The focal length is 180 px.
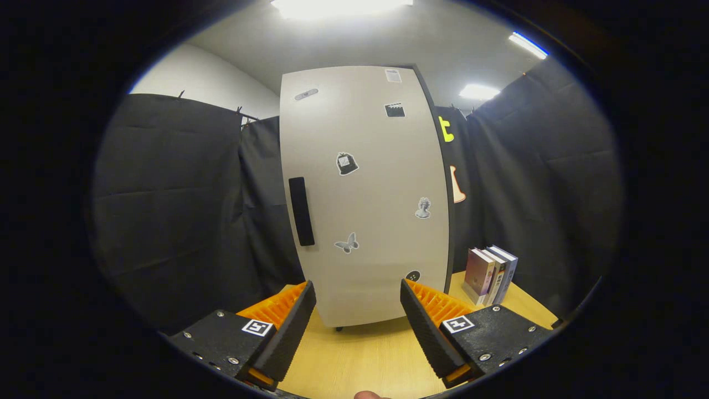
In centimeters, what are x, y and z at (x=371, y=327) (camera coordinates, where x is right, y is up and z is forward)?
(4.2, -46.6, 48.3)

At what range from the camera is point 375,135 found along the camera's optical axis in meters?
0.319

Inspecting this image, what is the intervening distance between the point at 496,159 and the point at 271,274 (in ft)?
5.052

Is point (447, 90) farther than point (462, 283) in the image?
Yes

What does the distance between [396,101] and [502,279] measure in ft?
2.134

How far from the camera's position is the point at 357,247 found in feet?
1.098

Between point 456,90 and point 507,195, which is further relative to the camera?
point 456,90

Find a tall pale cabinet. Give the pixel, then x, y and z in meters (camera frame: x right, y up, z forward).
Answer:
[365, 194], at (0.012, 0.026, 0.327)

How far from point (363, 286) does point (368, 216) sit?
6.60 inches

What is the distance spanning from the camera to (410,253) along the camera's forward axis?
1.133 feet

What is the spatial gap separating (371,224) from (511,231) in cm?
93.9

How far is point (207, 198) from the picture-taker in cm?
68.1

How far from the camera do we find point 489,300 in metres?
0.425

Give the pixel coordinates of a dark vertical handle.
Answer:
[302, 211]

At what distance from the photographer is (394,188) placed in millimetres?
331

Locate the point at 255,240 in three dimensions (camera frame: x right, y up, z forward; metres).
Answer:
(-0.575, -0.216, 0.876)

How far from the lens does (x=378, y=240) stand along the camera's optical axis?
337mm

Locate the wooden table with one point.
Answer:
(365, 354)

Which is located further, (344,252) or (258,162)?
(258,162)

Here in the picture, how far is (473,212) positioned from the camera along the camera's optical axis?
1.000m
